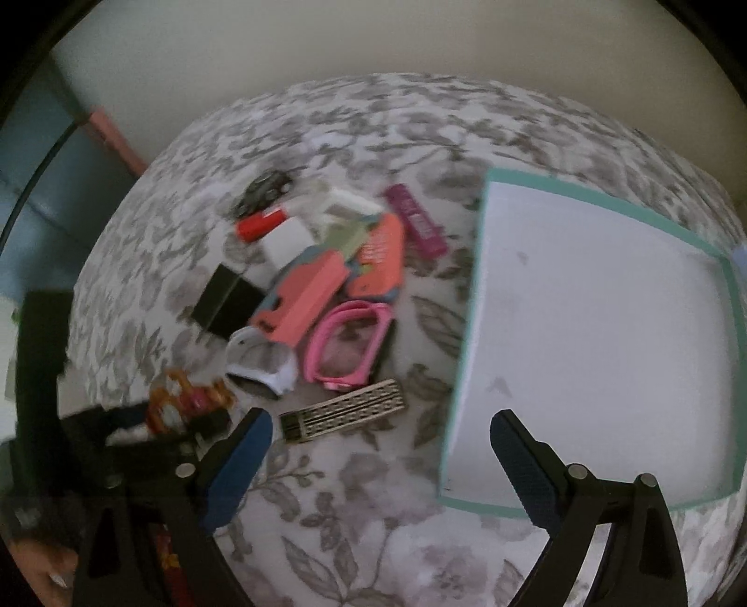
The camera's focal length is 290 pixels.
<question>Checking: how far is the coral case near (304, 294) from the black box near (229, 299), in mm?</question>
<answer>69 millimetres.</answer>
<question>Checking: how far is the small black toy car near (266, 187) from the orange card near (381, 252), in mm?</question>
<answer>160 millimetres.</answer>
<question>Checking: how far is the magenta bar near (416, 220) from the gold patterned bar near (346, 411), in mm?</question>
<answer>147 millimetres.</answer>
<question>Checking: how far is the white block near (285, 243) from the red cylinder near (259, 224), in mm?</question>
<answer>57 millimetres.</answer>
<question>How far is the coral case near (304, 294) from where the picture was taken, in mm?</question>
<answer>167 millimetres.</answer>
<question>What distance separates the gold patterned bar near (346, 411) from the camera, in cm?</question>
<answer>16.6 centimetres.</answer>
